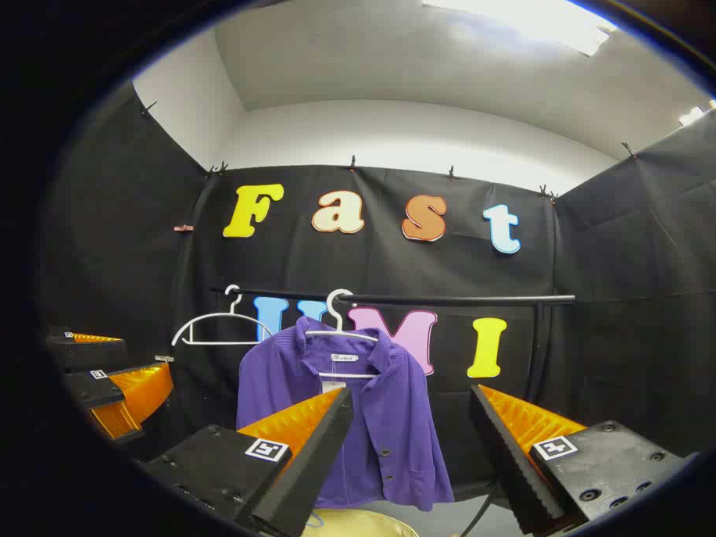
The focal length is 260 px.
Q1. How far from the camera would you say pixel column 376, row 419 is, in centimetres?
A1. About 46.4 cm

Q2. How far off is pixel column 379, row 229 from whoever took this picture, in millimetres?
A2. About 1083 mm

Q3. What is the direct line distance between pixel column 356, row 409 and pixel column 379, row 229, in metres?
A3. About 0.824 m

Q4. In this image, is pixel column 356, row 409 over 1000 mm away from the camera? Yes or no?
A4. No

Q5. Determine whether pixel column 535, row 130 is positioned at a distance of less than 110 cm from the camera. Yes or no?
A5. No

